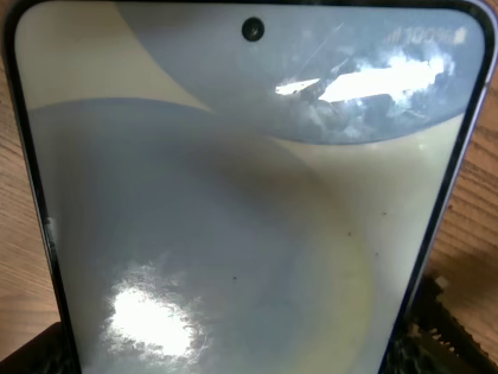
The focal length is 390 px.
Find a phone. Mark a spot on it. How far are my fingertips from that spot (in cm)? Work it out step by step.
Where the fingertips would meet: at (211, 344), depth ≈ 9.5 cm
Phone: at (237, 219), depth ≈ 7.3 cm
Ahead = object depth - fingertip depth = 7.3 - 9.5 = -2.2 cm
Right of the fingertips ≈ 0.5 cm
Down from the fingertips ≈ -3.2 cm
Straight-line distance = √(ahead² + right² + down²) = √((-2.2)² + 0.5² + (-3.2)²) = 3.9 cm
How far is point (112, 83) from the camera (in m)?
0.060
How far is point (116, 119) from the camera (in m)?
0.063
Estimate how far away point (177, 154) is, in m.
0.066
